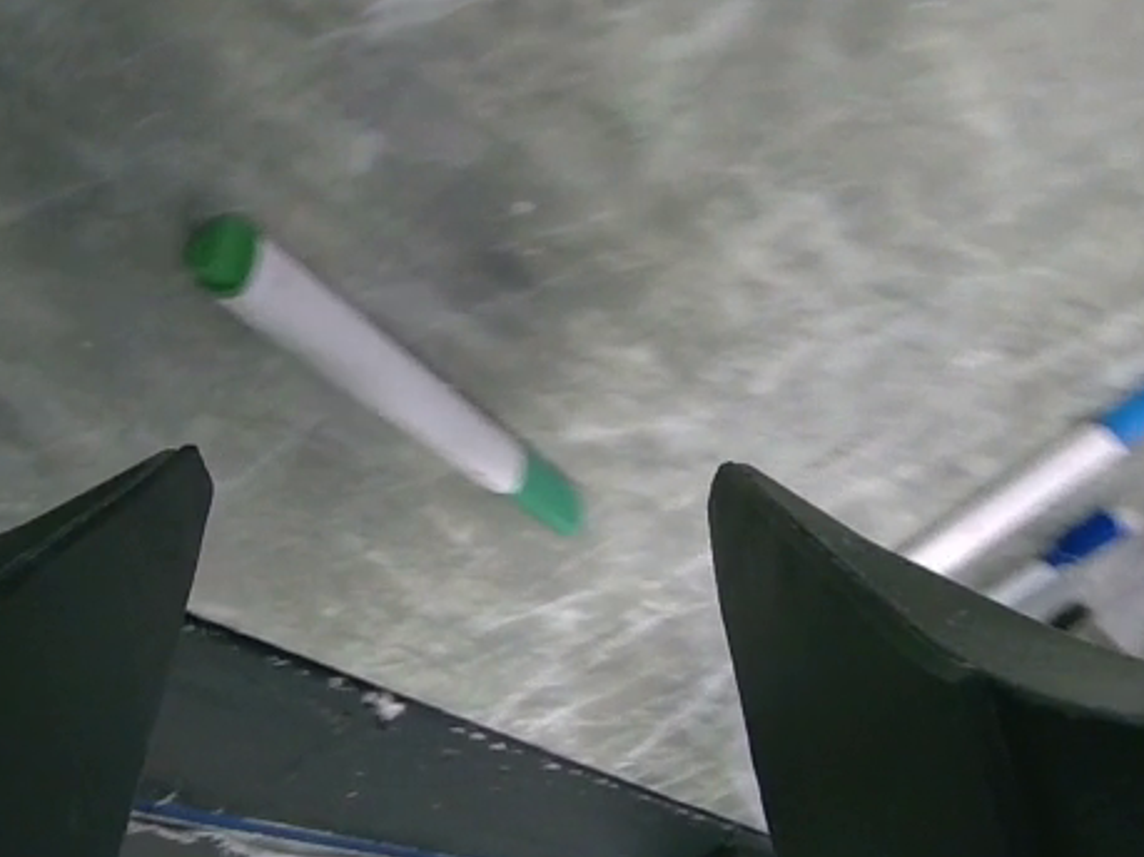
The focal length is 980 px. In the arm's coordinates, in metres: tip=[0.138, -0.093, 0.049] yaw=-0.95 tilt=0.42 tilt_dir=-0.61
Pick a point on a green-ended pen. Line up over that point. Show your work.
Green-ended pen: at (367, 369)
Going straight down, the gripper lands at: (364, 293)
Error right in the image ~ -0.002 m
Error up in the image ~ -0.015 m
Image right, in the arm's axes = (cos(yaw), sin(yaw)) = (cos(-0.95), sin(-0.95)) = (0.582, -0.813)
Image up, in the arm's axes = (-sin(yaw), cos(yaw)) = (0.813, 0.582)
Move = error right * image right + error up * image up = -0.002 * (0.582, -0.813) + (-0.015) * (0.813, 0.582) = (-0.013, -0.007) m
Goal = tip + move = (0.138, -0.093) + (-0.013, -0.007) = (0.125, -0.100) m
Distance to move = sqrt((-0.013)**2 + (-0.007)**2) = 0.015 m
Lined up to begin with (within 0.02 m)? 0.015 < 0.02, so yes
